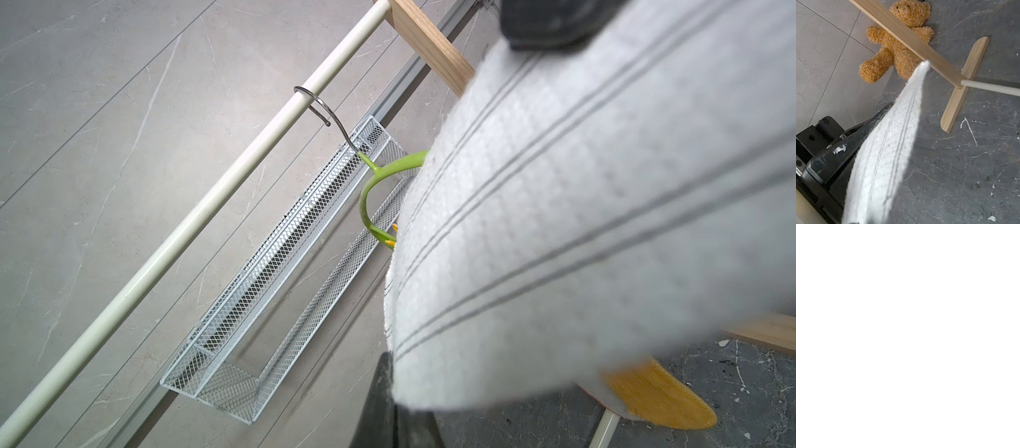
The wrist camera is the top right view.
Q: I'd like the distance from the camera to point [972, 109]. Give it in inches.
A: 20.9in from the camera.
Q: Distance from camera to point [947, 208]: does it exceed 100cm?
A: nope
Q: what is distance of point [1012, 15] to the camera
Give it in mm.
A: Roughly 541mm from the viewpoint.
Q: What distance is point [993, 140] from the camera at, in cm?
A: The depth is 47.7cm.
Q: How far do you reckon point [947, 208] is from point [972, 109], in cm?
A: Approximately 20.6cm.
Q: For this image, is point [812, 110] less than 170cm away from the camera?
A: yep
